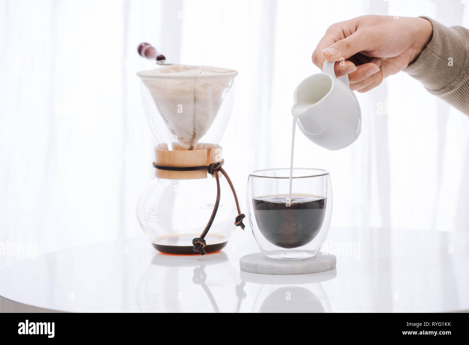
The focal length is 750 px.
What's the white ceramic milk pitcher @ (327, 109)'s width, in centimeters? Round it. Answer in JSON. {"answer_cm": 6}
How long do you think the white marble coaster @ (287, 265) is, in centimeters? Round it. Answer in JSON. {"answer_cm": 9}
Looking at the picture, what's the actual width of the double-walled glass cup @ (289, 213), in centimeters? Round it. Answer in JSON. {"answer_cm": 9}
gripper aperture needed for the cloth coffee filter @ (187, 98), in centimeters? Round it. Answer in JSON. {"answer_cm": 10}
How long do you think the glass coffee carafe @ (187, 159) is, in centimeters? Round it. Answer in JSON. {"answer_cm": 21}
